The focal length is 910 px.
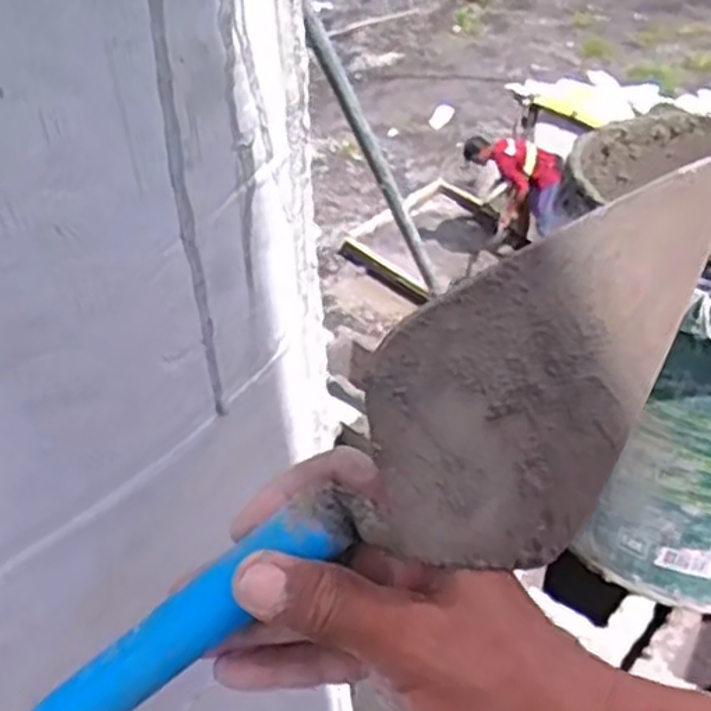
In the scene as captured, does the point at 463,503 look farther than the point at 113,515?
No

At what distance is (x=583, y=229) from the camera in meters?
0.305

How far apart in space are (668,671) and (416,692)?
1.646ft

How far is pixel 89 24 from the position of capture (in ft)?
0.956

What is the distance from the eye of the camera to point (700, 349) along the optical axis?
0.627m

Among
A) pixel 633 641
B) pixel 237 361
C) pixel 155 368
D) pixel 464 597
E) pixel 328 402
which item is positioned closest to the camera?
pixel 464 597

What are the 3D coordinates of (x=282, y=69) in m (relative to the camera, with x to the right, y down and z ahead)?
(-0.031, -0.120, 0.383)

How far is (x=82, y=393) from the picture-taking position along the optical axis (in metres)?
0.352

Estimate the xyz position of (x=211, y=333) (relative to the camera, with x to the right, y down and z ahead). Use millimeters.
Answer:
(-64, -10, 405)

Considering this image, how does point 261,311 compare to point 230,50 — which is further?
point 261,311

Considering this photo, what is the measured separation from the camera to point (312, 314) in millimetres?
479

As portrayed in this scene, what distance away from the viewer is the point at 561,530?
325 millimetres

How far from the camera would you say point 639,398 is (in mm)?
330

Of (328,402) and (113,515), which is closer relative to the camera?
(113,515)

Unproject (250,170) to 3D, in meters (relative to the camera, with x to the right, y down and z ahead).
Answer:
(-0.045, -0.078, 0.389)

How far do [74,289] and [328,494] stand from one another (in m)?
0.117

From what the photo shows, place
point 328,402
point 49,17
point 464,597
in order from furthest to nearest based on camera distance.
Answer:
1. point 328,402
2. point 464,597
3. point 49,17

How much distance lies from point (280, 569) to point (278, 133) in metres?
0.187

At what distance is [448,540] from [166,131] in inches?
7.01

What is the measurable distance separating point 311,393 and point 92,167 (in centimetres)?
22.7

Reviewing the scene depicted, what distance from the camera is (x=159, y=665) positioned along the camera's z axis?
345 mm

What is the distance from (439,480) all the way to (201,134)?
0.532 feet

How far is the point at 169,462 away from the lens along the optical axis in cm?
41.4
